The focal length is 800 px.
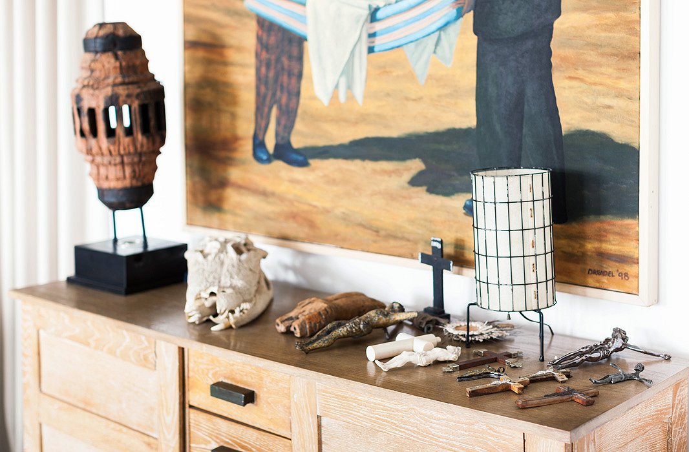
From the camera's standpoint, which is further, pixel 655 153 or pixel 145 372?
pixel 145 372

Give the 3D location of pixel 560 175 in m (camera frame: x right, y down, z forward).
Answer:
(0.45, -0.11, 1.67)

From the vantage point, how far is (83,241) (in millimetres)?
2750

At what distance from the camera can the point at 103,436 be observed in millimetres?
1981

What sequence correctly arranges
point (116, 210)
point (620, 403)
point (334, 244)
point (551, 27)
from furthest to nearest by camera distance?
point (116, 210) > point (334, 244) > point (551, 27) > point (620, 403)

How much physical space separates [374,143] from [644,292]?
72 centimetres

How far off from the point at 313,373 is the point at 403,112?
0.68 m

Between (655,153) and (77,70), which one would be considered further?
(77,70)

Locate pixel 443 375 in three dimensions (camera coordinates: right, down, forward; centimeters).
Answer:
(18, 28, 149)

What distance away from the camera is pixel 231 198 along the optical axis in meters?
2.28

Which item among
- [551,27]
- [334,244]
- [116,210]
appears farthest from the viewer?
[116,210]

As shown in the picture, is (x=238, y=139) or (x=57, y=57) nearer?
(x=238, y=139)

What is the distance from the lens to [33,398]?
2.15m

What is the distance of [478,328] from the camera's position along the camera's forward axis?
1.70 metres

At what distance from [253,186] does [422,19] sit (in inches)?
27.3

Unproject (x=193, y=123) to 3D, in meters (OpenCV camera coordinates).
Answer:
(-0.44, -0.30, 2.34)

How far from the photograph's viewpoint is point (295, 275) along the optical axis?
2.23 m

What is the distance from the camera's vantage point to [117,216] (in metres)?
2.65

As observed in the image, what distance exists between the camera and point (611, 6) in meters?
1.56

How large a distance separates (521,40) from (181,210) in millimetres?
1188

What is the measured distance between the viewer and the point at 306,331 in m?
1.73

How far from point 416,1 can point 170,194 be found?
1.05 metres

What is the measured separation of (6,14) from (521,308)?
192 cm
